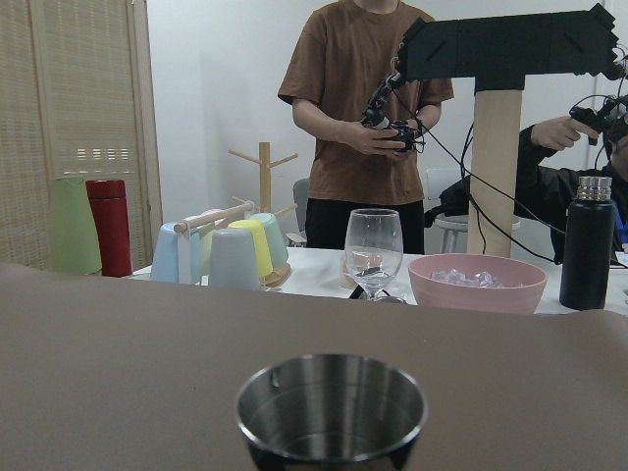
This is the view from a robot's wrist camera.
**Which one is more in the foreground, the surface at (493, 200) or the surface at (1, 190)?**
surface at (493, 200)

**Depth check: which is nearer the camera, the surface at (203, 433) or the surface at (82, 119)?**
surface at (203, 433)

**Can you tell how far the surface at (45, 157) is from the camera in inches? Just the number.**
56.2

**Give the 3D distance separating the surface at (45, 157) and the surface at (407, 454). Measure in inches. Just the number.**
63.4

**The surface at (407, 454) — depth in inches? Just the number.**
4.1

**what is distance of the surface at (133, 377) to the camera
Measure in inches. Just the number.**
14.0

